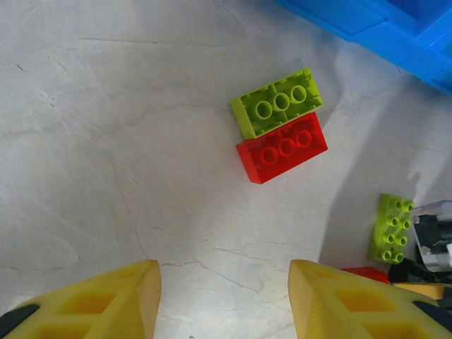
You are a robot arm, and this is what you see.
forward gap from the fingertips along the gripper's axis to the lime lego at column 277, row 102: 14.3 centimeters
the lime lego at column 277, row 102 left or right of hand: right
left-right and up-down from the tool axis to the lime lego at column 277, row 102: right 4.1 centimeters and up 2.6 centimeters
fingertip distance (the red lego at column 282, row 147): 13.4 centimeters
